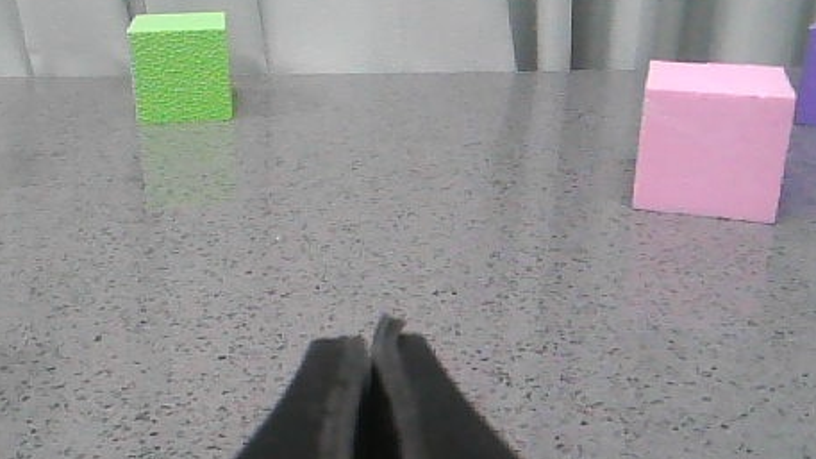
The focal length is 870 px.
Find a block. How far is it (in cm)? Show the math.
Position in the image: (715, 118)
Edges: (706, 214), (723, 65)
Size in the image = √((723 - 706)² + (214 - 65)²) = 150 px
True size ≈ 7.4 cm
Depth = focal length × true size / size in the image = 870 × 7.4 / 150 = 42.9 cm
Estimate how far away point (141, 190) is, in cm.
46.0
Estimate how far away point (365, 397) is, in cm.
10.3
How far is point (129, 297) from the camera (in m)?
0.347
